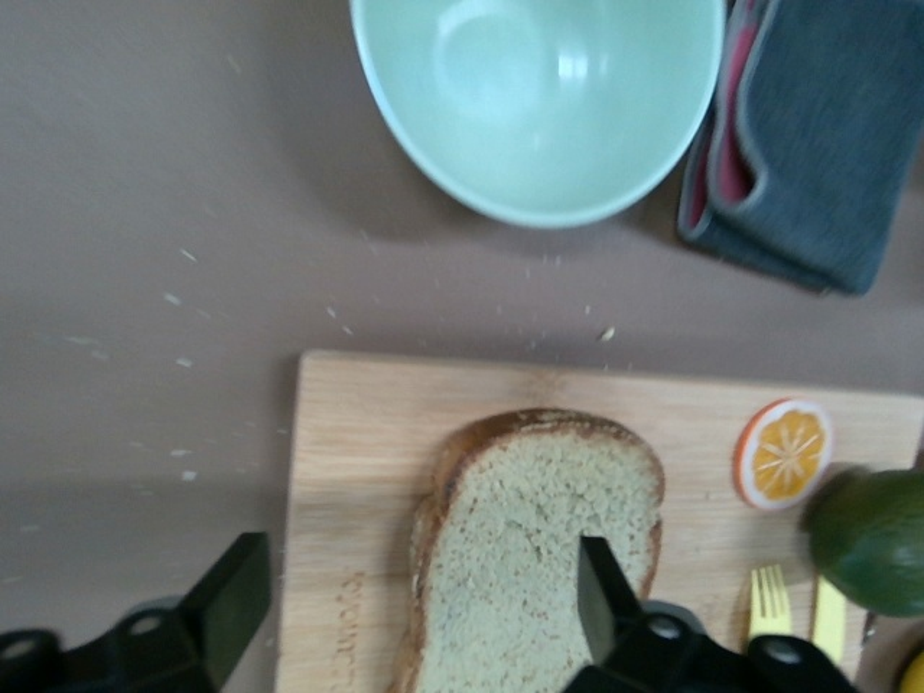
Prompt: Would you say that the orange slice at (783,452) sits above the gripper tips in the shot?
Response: yes

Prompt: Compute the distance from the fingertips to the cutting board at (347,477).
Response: 6.4 centimeters

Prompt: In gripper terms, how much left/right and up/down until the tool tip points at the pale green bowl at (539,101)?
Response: 3.9 centimeters to the right, then 14.7 centimeters up

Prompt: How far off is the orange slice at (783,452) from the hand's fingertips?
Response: 20.0 centimeters

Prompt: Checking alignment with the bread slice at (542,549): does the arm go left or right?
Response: right

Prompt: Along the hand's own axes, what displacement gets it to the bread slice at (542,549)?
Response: 4.3 centimeters to the right, then 3.2 centimeters down, then 6.5 centimeters forward

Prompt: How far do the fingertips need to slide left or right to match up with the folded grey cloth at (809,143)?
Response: 16.3 centimeters to the right

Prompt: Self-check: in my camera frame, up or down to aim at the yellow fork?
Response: down

